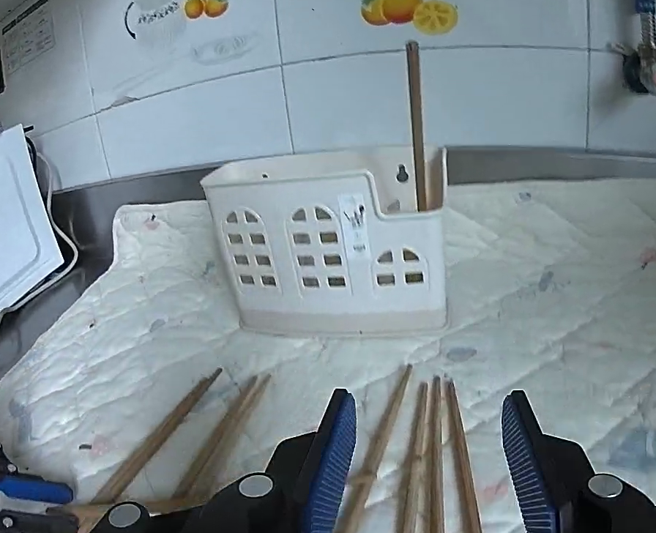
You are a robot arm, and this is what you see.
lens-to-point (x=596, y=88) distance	376 millimetres
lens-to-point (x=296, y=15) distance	450 millimetres
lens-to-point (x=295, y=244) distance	356 millimetres
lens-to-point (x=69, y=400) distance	367 millimetres
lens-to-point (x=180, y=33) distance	503 millimetres
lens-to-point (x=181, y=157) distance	590 millimetres
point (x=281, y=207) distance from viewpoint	343 millimetres
